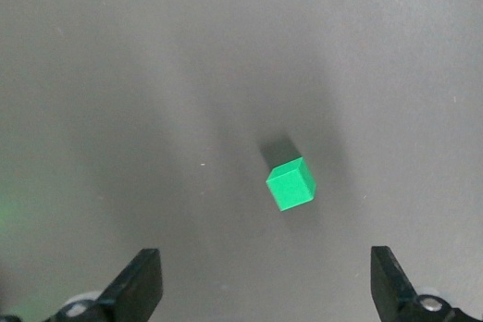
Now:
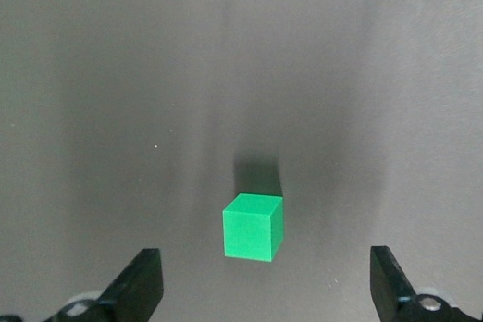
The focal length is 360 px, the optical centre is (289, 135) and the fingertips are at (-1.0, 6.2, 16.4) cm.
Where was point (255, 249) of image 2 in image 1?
[299, 196]
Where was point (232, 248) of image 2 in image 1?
[283, 203]
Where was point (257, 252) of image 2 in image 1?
[301, 197]
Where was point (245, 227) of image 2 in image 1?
[285, 185]
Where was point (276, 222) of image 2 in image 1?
[304, 172]
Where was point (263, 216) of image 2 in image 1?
[293, 171]
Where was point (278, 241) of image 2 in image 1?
[311, 183]
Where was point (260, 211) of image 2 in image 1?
[290, 170]
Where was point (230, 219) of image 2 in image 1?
[273, 184]
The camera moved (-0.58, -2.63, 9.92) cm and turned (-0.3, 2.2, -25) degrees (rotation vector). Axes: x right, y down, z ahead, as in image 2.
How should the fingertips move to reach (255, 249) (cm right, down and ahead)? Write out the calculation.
In image 1: (299, 196)
Lens distortion: small
Corrected for the turn = (299, 196) rotated by (0.3, -2.2, 25) degrees = (259, 190)
Disparity in y = 190 − 249 = -59 px
Pixels from centre = 190 − 135 = 55 px
Depth = (focal length × move down − pixels from centre × move ahead) / disparity = (360 × (-2.63) − 55 × 9.92) / (-59) = (-946.8 − 545.6) / (-59) = -1492.4 / (-59) = 25.3 cm
Right of the camera = (x − centre x) × depth / focal length = (255 − 289) × 25.3 / 360 = -2.4 cm
Down from the camera = (y − centre y) × depth / focal length = (249 − 135) × 25.3 / 360 = 8.0 cm
Offset = (right, down, depth) − fingertips = (-2.4, 8.0, 25.3) − (-1.0, 6.2, 16.4) = (-1.4, 1.8, 8.9) cm
If I closed now, would that point be between the fingertips? no
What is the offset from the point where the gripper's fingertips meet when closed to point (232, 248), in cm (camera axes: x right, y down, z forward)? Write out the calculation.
In image 1: (283, 203)
Lens distortion: small
Corrected for the turn = (283, 203) rotated by (0.3, -2.2, 25) degrees = (242, 189)
Disparity in y = 189 − 248 = -59 px
Pixels from centre = 189 − 135 = 54 px
Depth = (focal length × move down − pixels from centre × move ahead) / disparity = (360 × (-2.63) − 54 × 9.92) / (-59) = (-946.8 − 535.68) / (-59) = -1482.48 / (-59) = 25.1 cm
Right of the camera = (x − centre x) × depth / focal length = (232 − 289) × 25.1 / 360 = -4.0 cm
Down from the camera = (y − centre y) × depth / focal length = (248 − 135) × 25.1 / 360 = 7.9 cm
Offset = (right, down, depth) − fingertips = (-4.0, 7.9, 25.1) − (-1.0, 6.2, 16.4) = (-3.0, 1.7, 8.7) cm
If I closed now, would that point be between the fingertips? no
